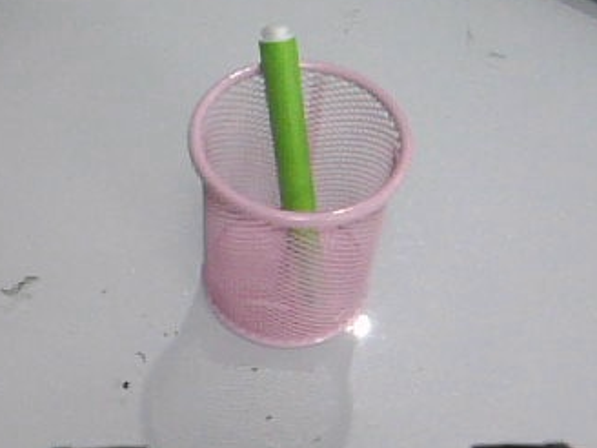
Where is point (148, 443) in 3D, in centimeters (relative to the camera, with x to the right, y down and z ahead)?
(-6.4, 9.4, 37.9)

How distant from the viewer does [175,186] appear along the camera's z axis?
0.471 m

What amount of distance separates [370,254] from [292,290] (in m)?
0.039

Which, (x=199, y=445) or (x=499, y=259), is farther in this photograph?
(x=499, y=259)

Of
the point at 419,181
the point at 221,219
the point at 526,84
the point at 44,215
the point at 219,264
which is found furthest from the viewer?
the point at 526,84

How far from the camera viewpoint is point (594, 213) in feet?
1.577

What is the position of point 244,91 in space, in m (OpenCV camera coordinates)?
(-0.023, -0.056, 0.387)

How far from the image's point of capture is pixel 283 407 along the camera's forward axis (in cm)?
39.5

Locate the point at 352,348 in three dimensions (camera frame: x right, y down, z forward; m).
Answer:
(0.025, 0.058, 0.417)

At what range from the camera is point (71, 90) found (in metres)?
0.509

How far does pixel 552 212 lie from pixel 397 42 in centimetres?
14.9

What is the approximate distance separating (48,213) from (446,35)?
0.268 metres

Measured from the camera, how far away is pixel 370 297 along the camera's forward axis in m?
0.435

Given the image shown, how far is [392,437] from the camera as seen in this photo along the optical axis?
0.390 m

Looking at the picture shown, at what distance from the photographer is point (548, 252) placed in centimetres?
46.2

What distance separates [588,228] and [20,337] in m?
0.291

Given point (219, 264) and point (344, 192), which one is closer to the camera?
point (219, 264)

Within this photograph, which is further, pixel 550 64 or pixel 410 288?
pixel 550 64

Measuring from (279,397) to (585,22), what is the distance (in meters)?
0.334

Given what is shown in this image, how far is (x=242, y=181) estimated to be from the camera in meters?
0.416

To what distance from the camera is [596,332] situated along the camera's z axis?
434 millimetres

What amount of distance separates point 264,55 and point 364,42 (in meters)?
0.221

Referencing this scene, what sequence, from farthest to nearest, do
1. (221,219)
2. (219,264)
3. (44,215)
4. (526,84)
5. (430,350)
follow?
(526,84)
(44,215)
(430,350)
(219,264)
(221,219)
